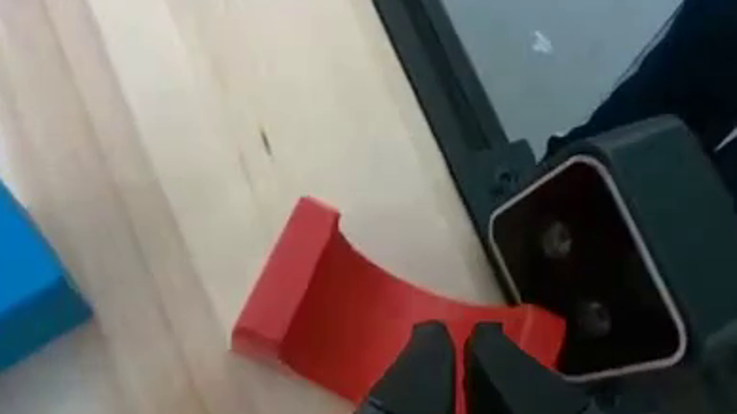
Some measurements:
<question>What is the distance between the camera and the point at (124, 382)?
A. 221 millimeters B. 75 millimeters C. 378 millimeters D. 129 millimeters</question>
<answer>D</answer>
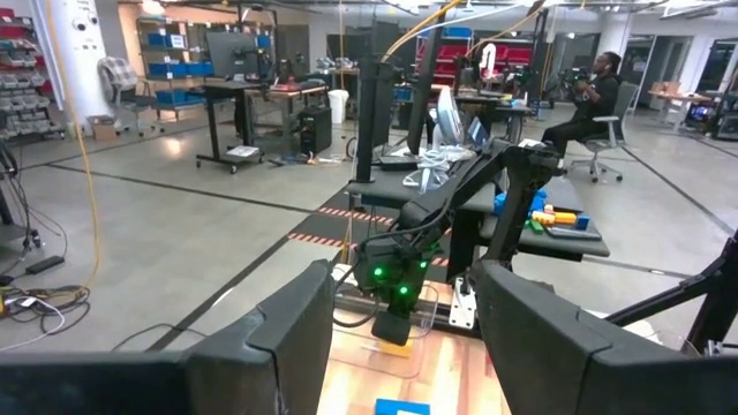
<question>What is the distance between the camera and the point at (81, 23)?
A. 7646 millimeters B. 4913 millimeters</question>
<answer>B</answer>
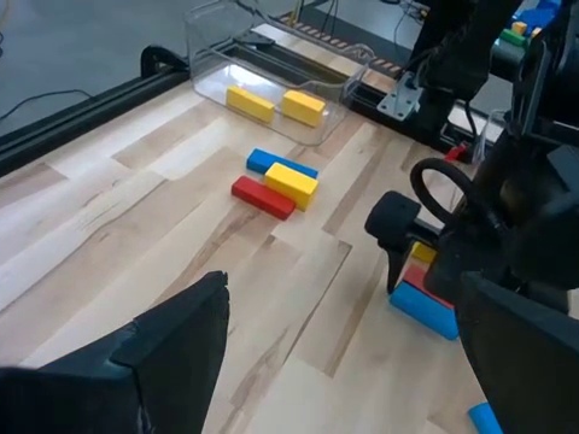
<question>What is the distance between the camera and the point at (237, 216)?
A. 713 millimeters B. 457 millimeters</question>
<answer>B</answer>
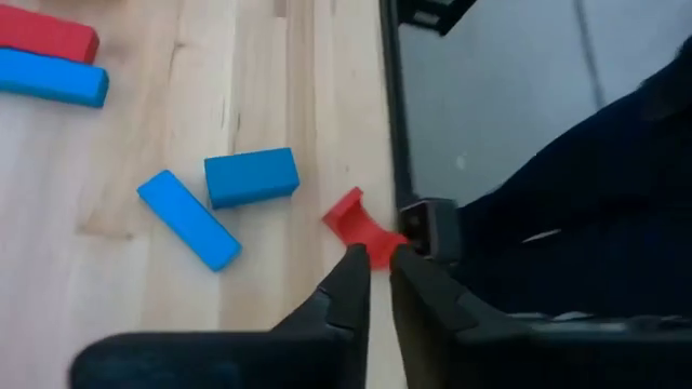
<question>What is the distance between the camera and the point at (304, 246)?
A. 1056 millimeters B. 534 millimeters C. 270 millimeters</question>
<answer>C</answer>
